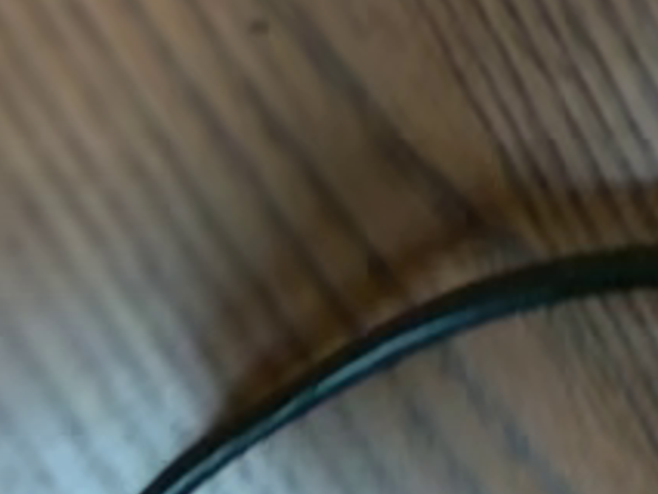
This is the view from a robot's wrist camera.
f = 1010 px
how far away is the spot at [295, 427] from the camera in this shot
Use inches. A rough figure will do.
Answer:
5 inches
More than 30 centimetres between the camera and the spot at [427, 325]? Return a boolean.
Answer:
False
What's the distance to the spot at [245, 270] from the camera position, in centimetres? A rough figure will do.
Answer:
13 centimetres
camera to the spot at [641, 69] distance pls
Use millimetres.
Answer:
118 millimetres
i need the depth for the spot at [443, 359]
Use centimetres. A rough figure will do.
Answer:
13 centimetres
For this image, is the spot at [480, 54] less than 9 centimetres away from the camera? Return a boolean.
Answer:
False
